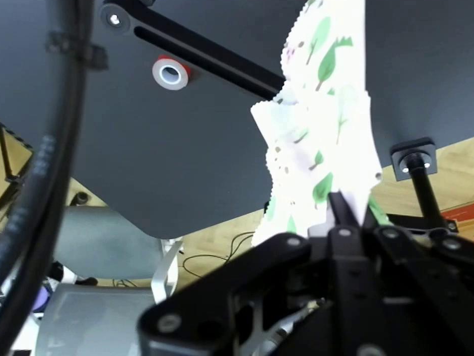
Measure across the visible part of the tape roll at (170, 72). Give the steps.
True size ≈ 5.4 cm
Opposite edges: (153, 66), (187, 83)
Size in pixels = √((187 - 153)² + (83 - 66)²) = 38 px
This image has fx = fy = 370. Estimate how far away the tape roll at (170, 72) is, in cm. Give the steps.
Distance = focal length × true size / size in pixels = 370 × 5.4 / 38 = 52.6 cm
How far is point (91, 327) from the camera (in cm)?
134.5
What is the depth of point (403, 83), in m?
0.58
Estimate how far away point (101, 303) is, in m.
1.39
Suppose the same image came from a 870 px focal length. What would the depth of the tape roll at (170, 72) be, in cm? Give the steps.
Distance = focal length × true size / size in pixels = 870 × 5.4 / 38 = 123.6 cm
